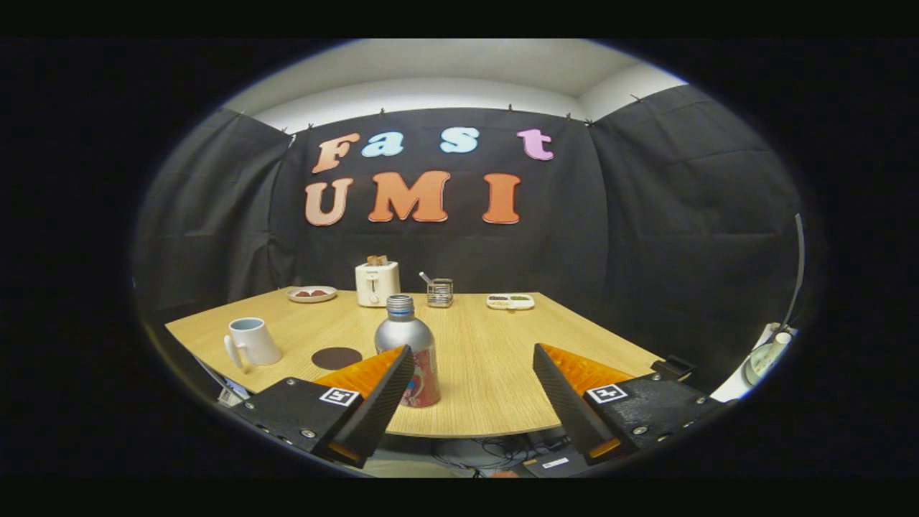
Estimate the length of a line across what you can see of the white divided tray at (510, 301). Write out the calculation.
True size ≈ 15.7 cm
Edges: (486, 301), (534, 301)
Apparent size = 534 - 486 = 48 px
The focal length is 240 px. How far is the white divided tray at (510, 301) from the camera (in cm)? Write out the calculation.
Depth = focal length * true size / apparent size = 240 * 15.7 / 48 = 78.5 cm
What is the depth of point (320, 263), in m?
0.984
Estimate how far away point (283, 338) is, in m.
0.380
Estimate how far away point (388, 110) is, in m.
0.962
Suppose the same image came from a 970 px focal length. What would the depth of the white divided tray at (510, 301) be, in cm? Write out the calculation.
Depth = focal length * true size / apparent size = 970 * 15.7 / 48 = 317.3 cm
